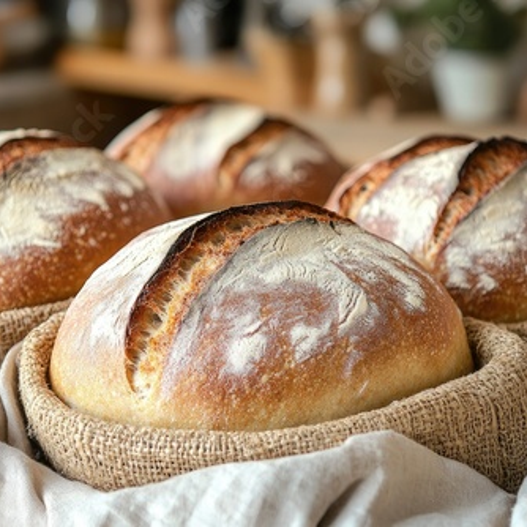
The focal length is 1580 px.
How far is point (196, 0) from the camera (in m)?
2.44
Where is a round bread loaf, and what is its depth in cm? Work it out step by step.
Position in the image: (254, 325)
Edge pixels: (56, 341), (459, 313)
Span in the image = √((459 - 56)² + (341 - 313)²) = 404 px
True span ≈ 20.7 cm
Depth = focal length · true span / span in the image = 1580 · 20.7 / 404 = 81.0 cm
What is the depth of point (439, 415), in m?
0.79
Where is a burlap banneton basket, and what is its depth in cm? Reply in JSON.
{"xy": [431, 418], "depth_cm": 78.3}
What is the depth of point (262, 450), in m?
0.76
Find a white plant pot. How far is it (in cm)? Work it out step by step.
Position in the image: (472, 85)
Edge pixels: (431, 70), (512, 101)
Span in the image = √((512 - 431)² + (101 - 70)²) = 87 px
True span ≈ 10.5 cm
Depth = focal length · true span / span in the image = 1580 · 10.5 / 87 = 190.7 cm
